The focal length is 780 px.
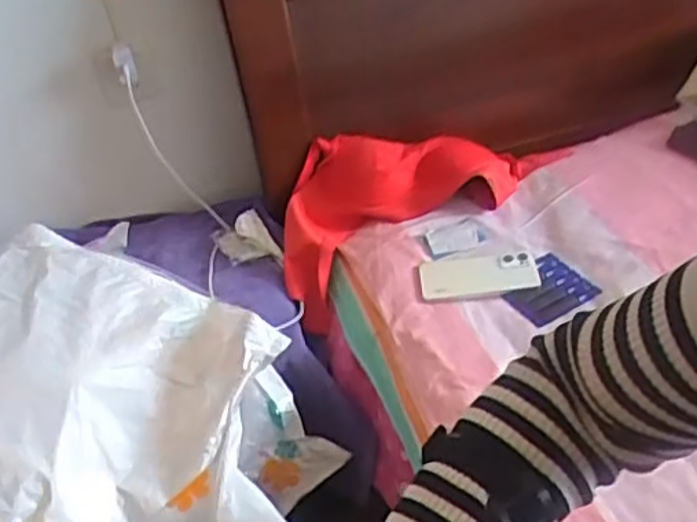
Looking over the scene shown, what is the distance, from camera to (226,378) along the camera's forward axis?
101.7 cm

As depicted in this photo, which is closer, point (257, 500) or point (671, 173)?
point (257, 500)

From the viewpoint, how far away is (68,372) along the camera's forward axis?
3.214 ft

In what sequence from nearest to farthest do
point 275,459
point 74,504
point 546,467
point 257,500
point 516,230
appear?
point 546,467 → point 257,500 → point 74,504 → point 275,459 → point 516,230

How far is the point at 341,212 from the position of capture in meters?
1.181

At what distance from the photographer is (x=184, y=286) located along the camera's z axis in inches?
44.40

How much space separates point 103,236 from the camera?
4.169ft

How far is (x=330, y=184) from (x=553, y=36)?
0.424 m

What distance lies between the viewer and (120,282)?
3.572ft

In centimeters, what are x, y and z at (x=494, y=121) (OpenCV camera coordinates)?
(23.1, -22.2, 125.7)

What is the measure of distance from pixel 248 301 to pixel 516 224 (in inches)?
16.11

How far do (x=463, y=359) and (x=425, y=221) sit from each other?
0.262m

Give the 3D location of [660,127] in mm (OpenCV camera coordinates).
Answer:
(507, -218, 1303)

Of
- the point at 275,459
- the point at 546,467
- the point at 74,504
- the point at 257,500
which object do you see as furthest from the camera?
the point at 275,459

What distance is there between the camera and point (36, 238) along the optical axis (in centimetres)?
117.1

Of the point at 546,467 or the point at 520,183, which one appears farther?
the point at 520,183

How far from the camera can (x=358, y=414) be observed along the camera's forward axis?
1088 mm

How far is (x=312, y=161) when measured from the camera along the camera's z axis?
117.5 centimetres

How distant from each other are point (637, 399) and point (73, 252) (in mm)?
945

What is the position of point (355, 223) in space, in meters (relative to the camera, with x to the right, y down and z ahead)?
(0.010, -0.057, 1.192)

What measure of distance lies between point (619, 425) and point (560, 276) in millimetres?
644

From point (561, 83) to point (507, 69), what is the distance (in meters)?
0.104
